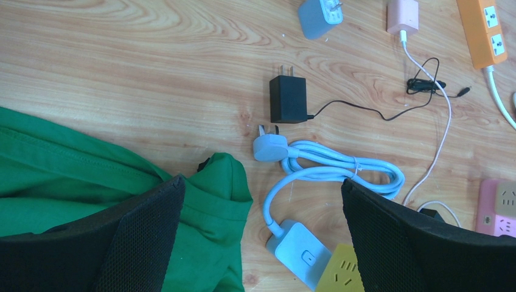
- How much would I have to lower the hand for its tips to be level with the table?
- Approximately 12.9 cm.
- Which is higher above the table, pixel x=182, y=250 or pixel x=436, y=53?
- Pixel x=182, y=250.
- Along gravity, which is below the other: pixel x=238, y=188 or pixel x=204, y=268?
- Pixel x=238, y=188.
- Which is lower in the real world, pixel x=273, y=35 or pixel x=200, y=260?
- Pixel x=273, y=35.
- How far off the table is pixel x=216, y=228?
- Approximately 3.9 cm.
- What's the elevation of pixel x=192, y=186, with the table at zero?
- Approximately 3.4 cm.
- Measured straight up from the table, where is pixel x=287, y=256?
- Approximately 2.8 cm.
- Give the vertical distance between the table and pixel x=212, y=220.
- Approximately 3.9 cm.
